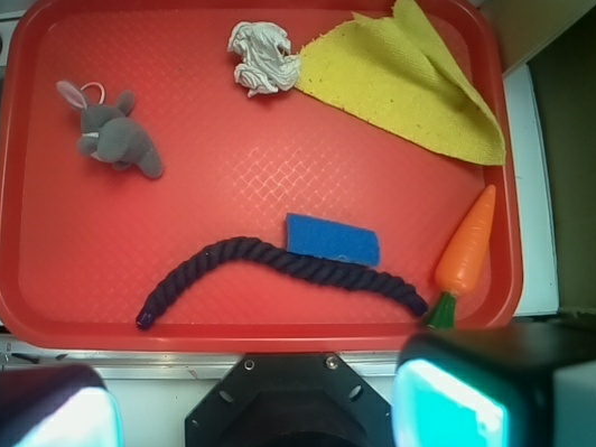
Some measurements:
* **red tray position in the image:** (21, 166)
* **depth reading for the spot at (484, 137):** 0.31m
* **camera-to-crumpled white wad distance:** 0.28m
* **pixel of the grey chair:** grey chair not found
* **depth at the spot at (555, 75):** 0.32m
